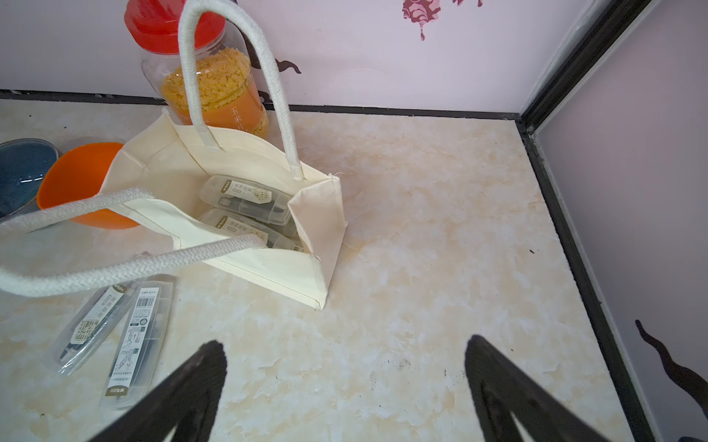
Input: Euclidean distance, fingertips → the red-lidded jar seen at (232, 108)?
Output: About 37 centimeters straight-line.
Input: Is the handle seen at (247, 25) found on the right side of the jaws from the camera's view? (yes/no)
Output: No.
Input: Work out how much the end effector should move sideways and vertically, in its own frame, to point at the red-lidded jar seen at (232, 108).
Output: Move 17 centimeters to the left and 5 centimeters up.
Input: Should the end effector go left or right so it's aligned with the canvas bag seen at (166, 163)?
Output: The answer is left.
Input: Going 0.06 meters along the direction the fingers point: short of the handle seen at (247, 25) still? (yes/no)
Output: Yes.
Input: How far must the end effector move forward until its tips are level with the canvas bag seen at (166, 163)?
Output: 23 centimeters ahead.
